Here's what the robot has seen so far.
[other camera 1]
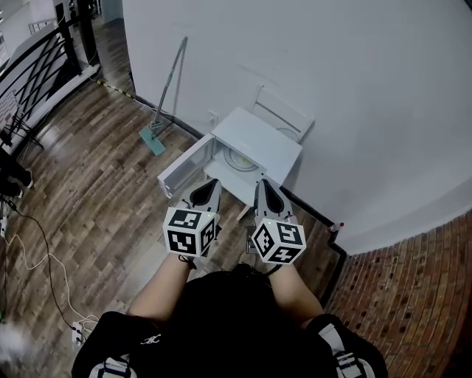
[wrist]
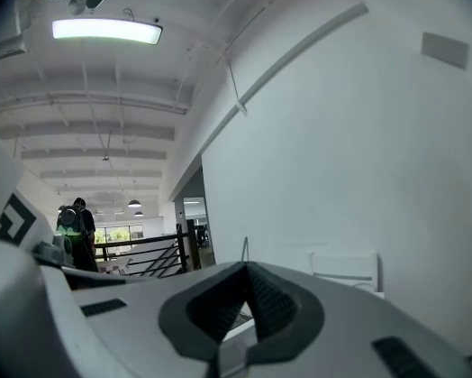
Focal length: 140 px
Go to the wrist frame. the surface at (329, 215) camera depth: 0.59 m
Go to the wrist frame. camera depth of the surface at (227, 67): 1.31 m
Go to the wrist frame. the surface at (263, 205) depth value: 0.97 m
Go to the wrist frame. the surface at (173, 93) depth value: 2.12 m
